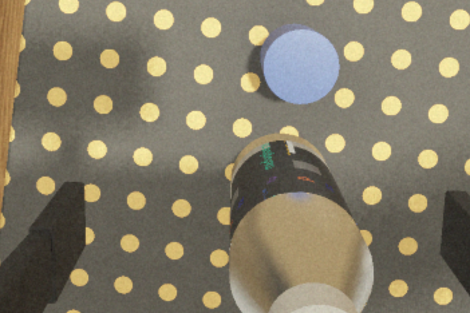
Measured along the approach axis, the fingertips are short of the bottle by 0.028 meters.
For the fingertips to be even with the cylinder, the arm must advance 0.121 meters.
In the gripper's forward direction, the gap from the tips to the spot at (269, 195) measures 0.068 meters.
Aligning the fingers with the cylinder, as seen in the wrist camera, takes a vertical move of 0.024 meters up.
To center on the cylinder, the arm must translate right.
The off-center distance of the bottle from the gripper centerline is 0.014 meters to the right.
